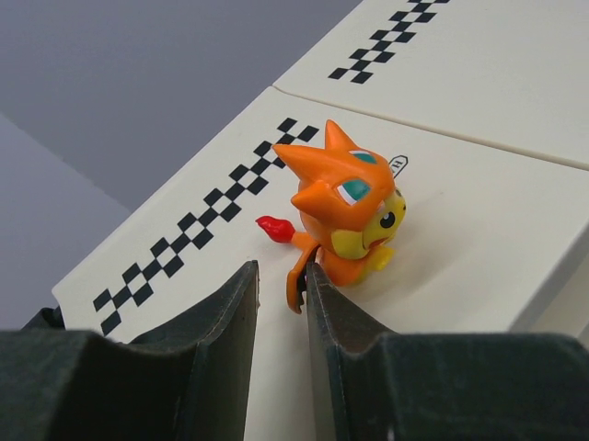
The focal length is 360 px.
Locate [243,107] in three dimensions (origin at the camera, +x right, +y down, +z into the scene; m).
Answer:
(-0.083, -0.182, 0.560)

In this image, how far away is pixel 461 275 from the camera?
0.453 feet

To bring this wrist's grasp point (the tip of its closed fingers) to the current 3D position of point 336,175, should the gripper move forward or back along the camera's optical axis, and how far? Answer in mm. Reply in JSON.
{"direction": "back", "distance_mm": 24}

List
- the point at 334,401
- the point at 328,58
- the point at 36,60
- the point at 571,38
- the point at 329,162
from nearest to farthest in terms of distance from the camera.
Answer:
the point at 334,401 → the point at 329,162 → the point at 571,38 → the point at 328,58 → the point at 36,60

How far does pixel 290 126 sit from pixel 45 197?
42.0 cm

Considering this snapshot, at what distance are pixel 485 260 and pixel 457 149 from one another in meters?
0.07

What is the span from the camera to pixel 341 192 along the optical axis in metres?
0.12

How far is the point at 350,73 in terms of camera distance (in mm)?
263

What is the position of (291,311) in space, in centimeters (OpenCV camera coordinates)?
(-0.3, 4.0, 16.6)

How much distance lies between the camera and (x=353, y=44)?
0.934 feet

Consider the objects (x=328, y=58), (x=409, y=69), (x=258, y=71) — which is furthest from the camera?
(x=258, y=71)

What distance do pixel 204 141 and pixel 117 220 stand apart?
0.630 ft

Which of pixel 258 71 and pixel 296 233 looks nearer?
pixel 296 233

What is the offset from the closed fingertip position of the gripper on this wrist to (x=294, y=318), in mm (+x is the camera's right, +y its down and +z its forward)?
(5, 23, 14)

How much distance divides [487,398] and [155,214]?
10.24 inches

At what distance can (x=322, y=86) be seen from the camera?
267 millimetres

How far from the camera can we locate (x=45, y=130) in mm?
487

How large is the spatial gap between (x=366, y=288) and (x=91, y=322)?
0.570ft

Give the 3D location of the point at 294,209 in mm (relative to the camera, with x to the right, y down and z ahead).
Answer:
(-2, -9, 207)

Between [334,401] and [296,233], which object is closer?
[334,401]

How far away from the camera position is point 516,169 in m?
0.15

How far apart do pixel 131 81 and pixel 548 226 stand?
51.4 centimetres

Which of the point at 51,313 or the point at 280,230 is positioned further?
the point at 51,313

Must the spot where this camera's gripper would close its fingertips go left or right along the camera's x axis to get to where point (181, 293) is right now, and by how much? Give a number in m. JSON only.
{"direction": "left", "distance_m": 0.059}

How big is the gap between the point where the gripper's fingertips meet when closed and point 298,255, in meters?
0.04

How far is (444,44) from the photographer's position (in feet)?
0.78

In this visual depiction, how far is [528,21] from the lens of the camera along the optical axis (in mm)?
213
